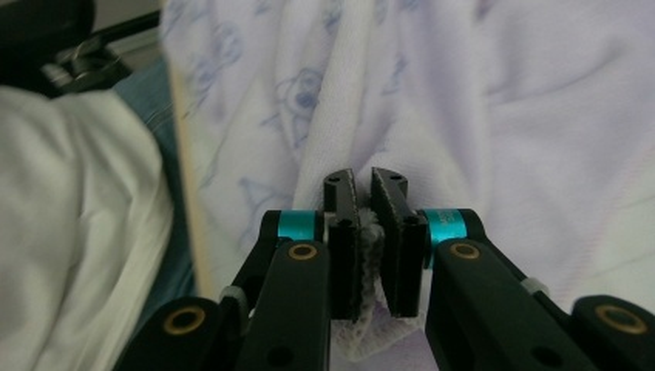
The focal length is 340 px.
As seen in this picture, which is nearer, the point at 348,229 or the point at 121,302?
the point at 348,229

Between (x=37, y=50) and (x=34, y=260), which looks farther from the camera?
(x=37, y=50)

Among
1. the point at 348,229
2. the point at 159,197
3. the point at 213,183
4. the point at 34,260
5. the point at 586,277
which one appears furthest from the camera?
the point at 159,197

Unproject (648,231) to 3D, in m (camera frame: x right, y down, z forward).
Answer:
(0.130, 0.019, 0.135)

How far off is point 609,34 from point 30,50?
0.481 metres

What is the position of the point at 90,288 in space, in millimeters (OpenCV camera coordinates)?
(-167, 73, 235)

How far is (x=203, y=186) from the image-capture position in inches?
6.93

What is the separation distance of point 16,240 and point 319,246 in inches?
9.84

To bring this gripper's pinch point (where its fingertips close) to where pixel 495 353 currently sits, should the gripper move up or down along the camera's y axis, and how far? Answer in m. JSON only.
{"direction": "down", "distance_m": 0.018}

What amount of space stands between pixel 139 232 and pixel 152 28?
128.0 centimetres

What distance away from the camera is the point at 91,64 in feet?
3.410

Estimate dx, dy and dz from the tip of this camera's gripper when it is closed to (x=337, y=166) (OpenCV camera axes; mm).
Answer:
(-5, -14, 17)

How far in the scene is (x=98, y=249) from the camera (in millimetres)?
244

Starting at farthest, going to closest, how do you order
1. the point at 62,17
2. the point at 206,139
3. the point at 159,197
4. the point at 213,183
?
the point at 62,17 → the point at 159,197 → the point at 206,139 → the point at 213,183

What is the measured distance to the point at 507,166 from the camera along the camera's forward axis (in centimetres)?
13.8

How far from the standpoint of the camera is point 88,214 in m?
0.250

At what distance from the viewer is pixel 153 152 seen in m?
0.308

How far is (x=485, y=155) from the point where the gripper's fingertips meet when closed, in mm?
59

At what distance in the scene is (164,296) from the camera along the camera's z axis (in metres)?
0.255

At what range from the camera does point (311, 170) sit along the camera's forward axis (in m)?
0.130

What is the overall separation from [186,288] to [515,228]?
0.236 m

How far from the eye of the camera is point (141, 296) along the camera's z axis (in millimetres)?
241

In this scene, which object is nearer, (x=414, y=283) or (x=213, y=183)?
(x=414, y=283)

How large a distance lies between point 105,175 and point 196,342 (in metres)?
0.274

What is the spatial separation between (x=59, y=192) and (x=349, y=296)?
259 millimetres

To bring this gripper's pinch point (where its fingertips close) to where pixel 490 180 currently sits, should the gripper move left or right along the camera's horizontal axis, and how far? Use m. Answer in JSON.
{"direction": "right", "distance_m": 0.056}

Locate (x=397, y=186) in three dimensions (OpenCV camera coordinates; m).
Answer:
(0.020, 0.000, 0.096)
